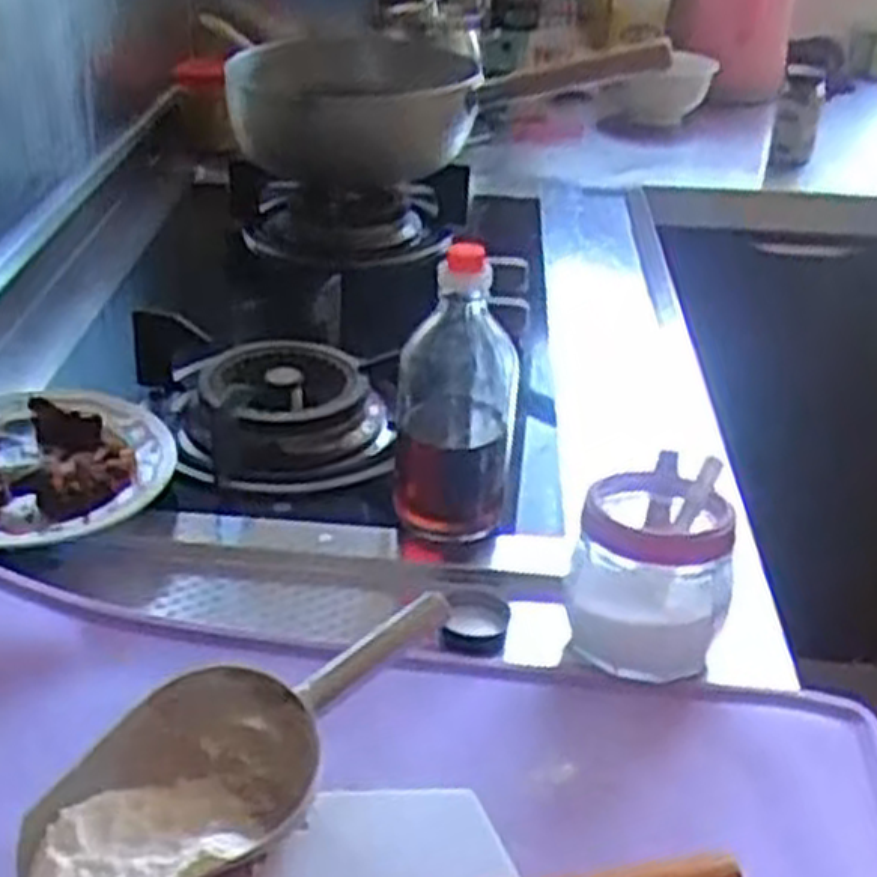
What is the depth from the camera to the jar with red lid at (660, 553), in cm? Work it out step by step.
Edge pixels: (663, 449), (663, 683)
Actual size across the line of sight ≈ 13.1 cm
Size in pixels = 683 - 449 = 234 px
Focal length ≈ 1210 px
Depth = focal length · actual size / size in pixels = 1210 · 13.1 / 234 = 67.7 cm
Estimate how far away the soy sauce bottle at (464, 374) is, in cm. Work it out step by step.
Edge pixels: (472, 241), (442, 542)
Actual size across the line of sight ≈ 18.8 cm
Size in pixels = √((472 - 442)² + (542 - 241)²) = 302 px
Depth = focal length · actual size / size in pixels = 1210 · 18.8 / 302 = 75.3 cm
